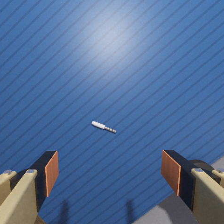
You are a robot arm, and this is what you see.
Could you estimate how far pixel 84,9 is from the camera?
32.4 cm
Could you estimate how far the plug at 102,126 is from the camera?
34.5 cm
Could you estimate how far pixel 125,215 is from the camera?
38.4 cm
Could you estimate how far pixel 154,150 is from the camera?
37.0 cm
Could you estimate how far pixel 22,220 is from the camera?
6.9 cm
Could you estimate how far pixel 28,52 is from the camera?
32.5 cm
